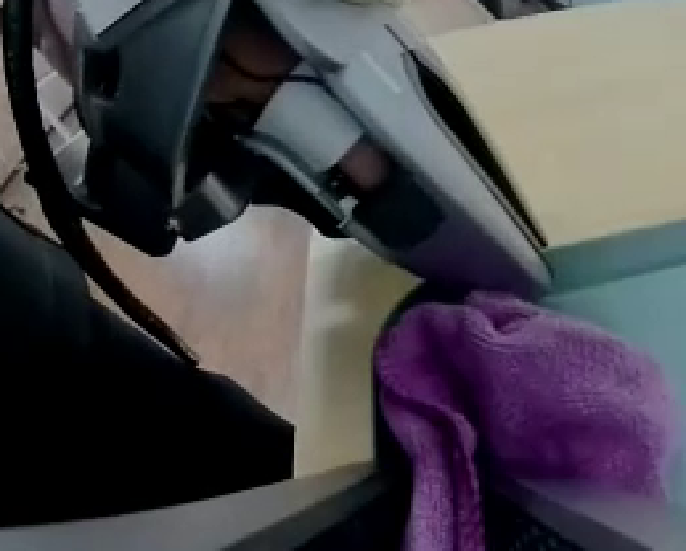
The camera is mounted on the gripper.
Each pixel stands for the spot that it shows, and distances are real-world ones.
(1) How far does the point at (570, 496) sit from the point at (599, 446)?
Solution: 2.3 cm
(2) Roughly how far is the point at (652, 43) from the point at (652, 430) in the actual scene?
Solution: 28.5 cm
(3) Which is closer: the point at (599, 446), the point at (562, 125)?
Solution: the point at (599, 446)
(4) Tell me the distance from the viewpoint to the point at (570, 496).
Solution: 6.7 cm
(5) Verify: the point at (652, 43) has smaller depth from the camera than the point at (634, 165).
Solution: no
